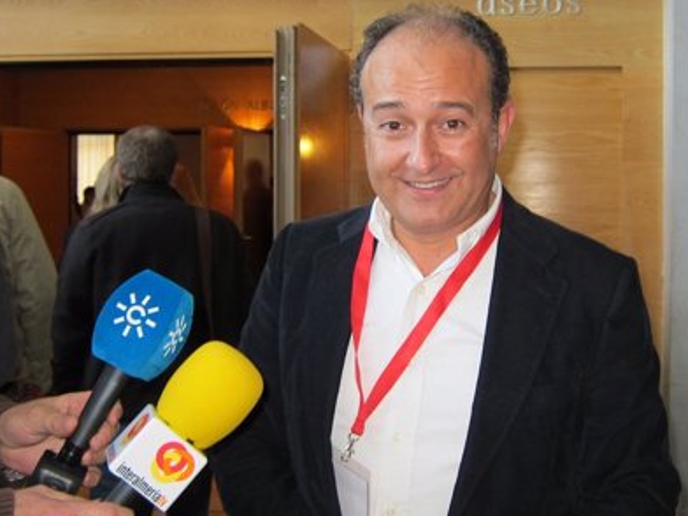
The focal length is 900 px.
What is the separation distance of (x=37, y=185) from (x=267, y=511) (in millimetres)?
6957

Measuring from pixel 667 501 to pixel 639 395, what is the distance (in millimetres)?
167

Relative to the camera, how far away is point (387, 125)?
1.43m

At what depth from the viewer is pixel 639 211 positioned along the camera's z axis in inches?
169

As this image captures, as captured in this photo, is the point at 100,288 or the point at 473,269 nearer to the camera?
the point at 473,269

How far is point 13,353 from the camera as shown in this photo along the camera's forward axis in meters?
2.70

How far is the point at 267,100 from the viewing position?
784 cm

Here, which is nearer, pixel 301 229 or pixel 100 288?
pixel 301 229

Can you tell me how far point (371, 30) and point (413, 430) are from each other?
651 mm

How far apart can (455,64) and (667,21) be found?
3136mm

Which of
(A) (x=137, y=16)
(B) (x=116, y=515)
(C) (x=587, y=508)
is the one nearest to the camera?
(B) (x=116, y=515)

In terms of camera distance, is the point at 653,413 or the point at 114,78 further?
the point at 114,78

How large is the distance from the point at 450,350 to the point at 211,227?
1.79m

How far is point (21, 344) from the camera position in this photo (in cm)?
368

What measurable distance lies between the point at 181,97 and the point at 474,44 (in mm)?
6875

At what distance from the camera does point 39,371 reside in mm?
3707

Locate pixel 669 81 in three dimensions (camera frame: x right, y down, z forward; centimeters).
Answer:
(151, -82, 405)

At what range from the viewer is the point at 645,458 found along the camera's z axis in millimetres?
1382

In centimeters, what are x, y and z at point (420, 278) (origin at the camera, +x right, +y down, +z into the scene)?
(13, 3, 148)

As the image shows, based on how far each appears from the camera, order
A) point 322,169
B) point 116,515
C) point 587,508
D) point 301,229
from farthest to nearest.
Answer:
point 322,169
point 301,229
point 587,508
point 116,515

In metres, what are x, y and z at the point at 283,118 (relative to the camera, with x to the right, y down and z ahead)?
(-0.23, -0.54, 3.47)

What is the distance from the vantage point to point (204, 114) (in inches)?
311

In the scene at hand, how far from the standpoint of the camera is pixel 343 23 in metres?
4.46
